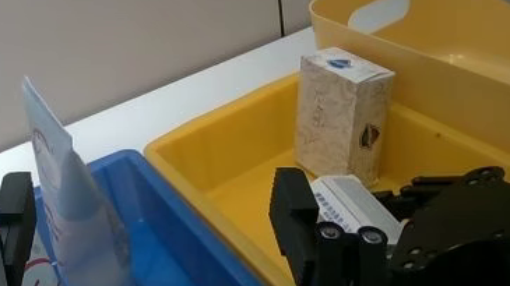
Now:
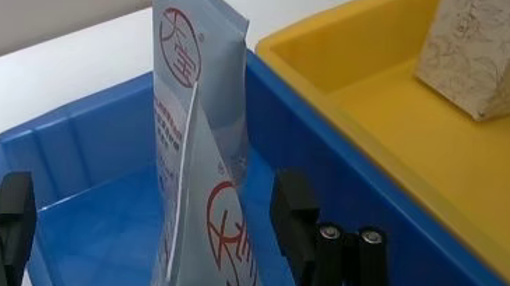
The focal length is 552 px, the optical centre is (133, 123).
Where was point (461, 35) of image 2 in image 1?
[317, 124]
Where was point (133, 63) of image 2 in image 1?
hidden
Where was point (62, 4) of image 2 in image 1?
[2, 124]
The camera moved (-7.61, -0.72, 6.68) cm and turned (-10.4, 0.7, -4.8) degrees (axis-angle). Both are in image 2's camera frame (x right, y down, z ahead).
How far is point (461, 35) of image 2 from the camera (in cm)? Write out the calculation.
In image 1: (317, 124)
Lens distortion: small
Corrected for the turn = (317, 124) rotated by (10.4, -0.7, 4.8) degrees = (315, 38)
Parallax in x = 315 - 461 = -146 px
Pixels from centre = 315 - 133 = 182 px
Depth = (focal length × move right - pixels from centre × move ahead) / parallax = (552 × (-7.61) - 182 × 6.68) / (-146) = (-4200.72 - 1215.76) / (-146) = -5416.48 / (-146) = 37.1 cm
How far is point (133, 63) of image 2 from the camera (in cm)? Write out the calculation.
In image 1: hidden, so can't triangulate
Estimated depth ≈ 47.3 cm
